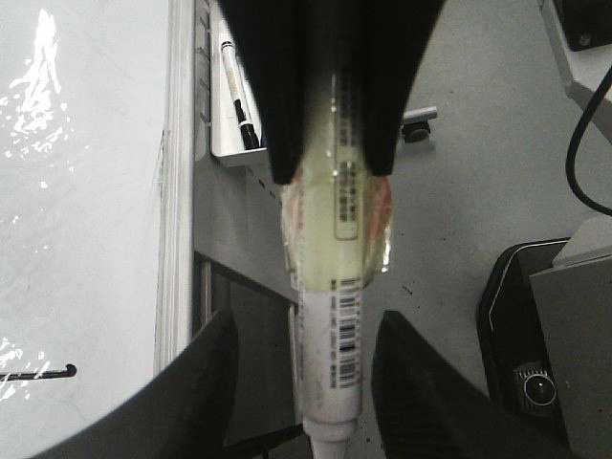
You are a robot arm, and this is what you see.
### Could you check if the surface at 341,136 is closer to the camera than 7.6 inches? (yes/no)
yes

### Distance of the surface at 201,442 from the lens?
roughly 7.9 centimetres

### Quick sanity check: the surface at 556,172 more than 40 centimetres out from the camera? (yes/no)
yes

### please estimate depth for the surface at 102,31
roughly 30.8 centimetres

